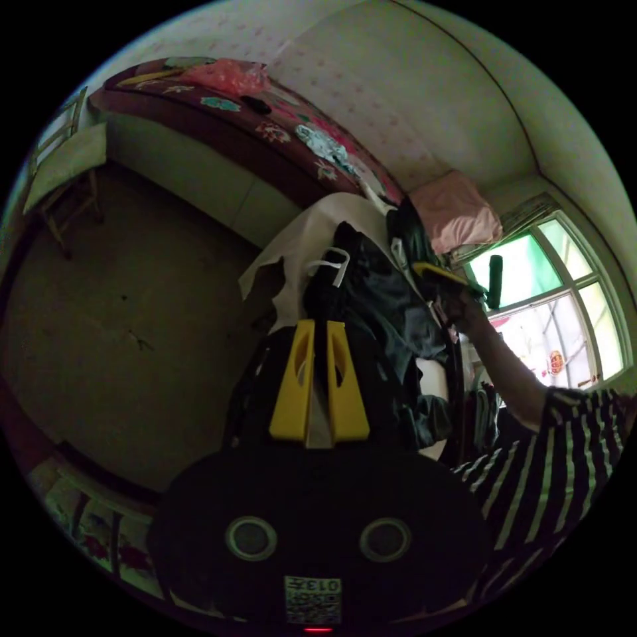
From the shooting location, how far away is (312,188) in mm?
687

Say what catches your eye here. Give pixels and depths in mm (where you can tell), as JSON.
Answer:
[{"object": "white round table", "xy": [318, 219], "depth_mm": 423}, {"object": "black pants", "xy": [379, 312]}, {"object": "window", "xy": [563, 312]}, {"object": "white drawstring", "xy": [330, 264]}]

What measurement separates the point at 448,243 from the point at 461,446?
216.5 cm

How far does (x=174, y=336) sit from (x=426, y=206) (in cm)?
294.9

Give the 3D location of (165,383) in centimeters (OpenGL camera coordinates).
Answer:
(-77.9, -29.8, -71.2)

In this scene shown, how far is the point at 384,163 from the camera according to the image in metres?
2.047

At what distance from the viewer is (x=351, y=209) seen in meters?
0.570

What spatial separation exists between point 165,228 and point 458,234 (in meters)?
2.839

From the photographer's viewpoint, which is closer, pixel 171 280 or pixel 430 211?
pixel 171 280

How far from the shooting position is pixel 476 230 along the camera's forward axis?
1.586m

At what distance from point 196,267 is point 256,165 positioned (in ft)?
2.201

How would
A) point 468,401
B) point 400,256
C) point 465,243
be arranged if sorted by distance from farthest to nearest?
point 465,243
point 468,401
point 400,256

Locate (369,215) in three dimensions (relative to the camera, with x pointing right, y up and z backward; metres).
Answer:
(0.199, 0.437, -0.664)

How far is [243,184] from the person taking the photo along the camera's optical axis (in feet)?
2.286

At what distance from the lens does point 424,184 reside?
6.993 feet

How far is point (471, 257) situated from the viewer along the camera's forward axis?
188.5cm

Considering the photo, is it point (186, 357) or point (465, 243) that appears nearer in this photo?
point (186, 357)

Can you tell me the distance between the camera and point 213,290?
97.9 centimetres
